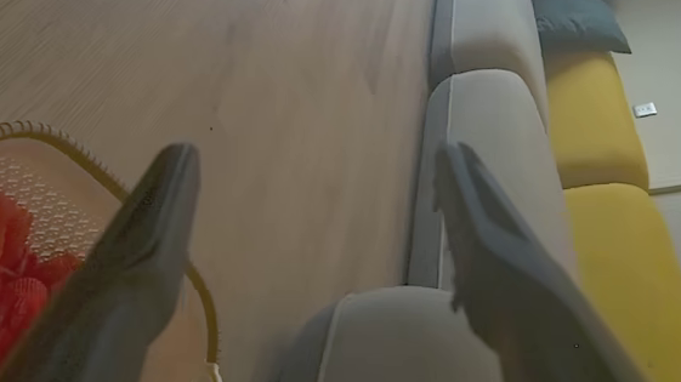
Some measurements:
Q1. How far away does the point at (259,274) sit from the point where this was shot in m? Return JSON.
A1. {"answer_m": 0.94}

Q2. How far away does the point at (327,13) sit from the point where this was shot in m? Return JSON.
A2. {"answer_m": 1.36}

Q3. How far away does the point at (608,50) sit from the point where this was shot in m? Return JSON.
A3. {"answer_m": 2.74}

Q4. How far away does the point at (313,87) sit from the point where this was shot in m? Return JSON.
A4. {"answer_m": 1.22}

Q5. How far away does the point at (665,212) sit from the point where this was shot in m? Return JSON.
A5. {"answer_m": 2.46}

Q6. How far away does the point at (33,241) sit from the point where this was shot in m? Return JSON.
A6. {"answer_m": 0.52}

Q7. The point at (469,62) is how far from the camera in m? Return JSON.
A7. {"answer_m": 2.05}

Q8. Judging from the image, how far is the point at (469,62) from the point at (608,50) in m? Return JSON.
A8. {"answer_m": 1.08}

